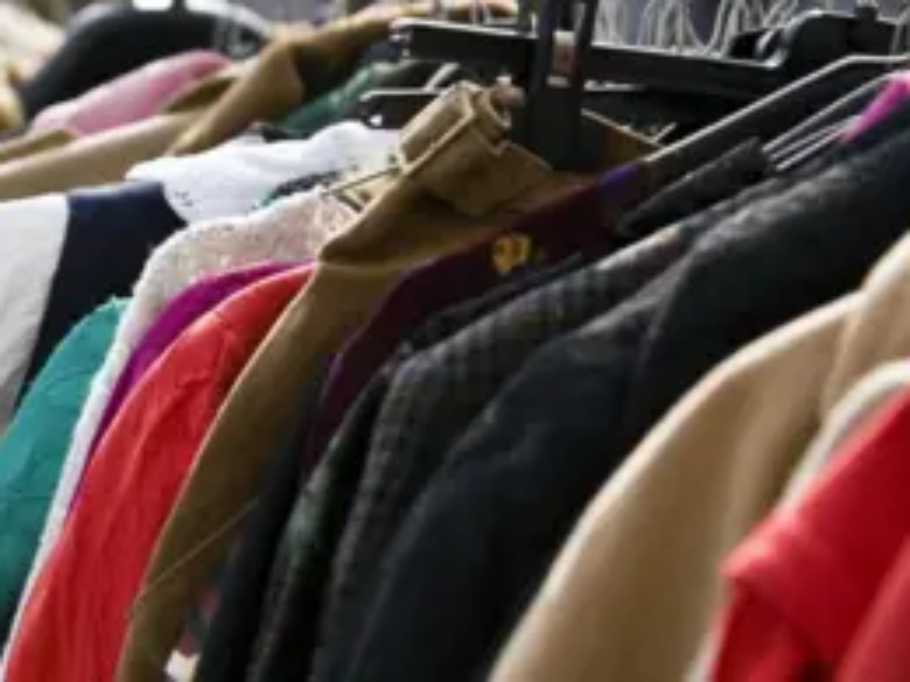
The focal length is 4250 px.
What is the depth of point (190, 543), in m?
2.564
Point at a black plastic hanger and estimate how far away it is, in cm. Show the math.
Pixel: (586, 61)
Edges: (407, 54), (908, 61)
Size in pixels = √((908 - 407)² + (61 - 54)²) = 501 px
True size ≈ 32.3 cm
Distance from the camera = focal length × true size / size in pixels = 4250 × 32.3 / 501 = 274.0 cm
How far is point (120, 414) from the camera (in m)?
2.640
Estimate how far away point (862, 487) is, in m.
2.086
